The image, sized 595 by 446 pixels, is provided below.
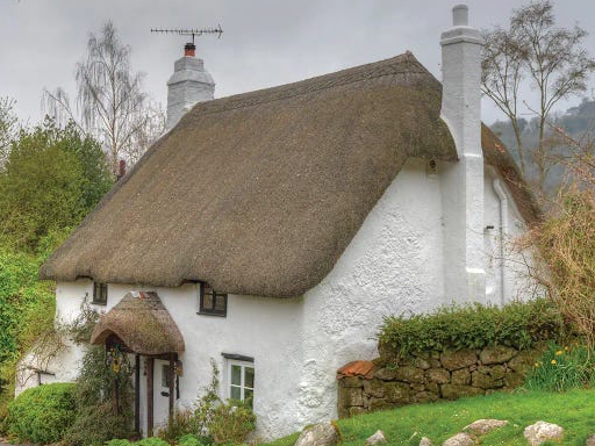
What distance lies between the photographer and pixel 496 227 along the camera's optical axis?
18.9 meters

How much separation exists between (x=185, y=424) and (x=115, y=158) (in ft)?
80.0

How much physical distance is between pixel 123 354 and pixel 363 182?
690 centimetres

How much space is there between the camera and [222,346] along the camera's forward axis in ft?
54.9

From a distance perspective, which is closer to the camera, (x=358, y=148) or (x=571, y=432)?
(x=571, y=432)

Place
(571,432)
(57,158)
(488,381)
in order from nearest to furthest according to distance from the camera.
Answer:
1. (571,432)
2. (488,381)
3. (57,158)

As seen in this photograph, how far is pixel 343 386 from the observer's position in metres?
15.4

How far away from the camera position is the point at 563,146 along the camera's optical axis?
32098 millimetres

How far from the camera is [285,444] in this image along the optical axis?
47.6 ft

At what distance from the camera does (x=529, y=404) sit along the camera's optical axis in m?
12.6

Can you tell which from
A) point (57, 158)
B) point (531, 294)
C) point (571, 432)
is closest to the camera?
point (571, 432)

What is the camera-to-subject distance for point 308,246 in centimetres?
1501

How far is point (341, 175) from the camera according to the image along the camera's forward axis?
53.2 feet

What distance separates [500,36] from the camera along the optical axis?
104ft

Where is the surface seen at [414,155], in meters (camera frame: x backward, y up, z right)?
(-16.52, 1.32, 2.27)

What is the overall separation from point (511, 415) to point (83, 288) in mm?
13005

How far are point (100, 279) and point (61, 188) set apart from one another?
44.1ft

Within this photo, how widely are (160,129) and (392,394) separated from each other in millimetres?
28674

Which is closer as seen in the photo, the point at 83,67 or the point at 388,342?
the point at 388,342

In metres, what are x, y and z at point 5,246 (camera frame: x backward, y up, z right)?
(-27.96, -0.80, -9.78)

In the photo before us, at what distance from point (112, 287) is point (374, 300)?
726cm

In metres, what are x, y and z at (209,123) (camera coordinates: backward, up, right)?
(-22.87, 2.70, -2.39)
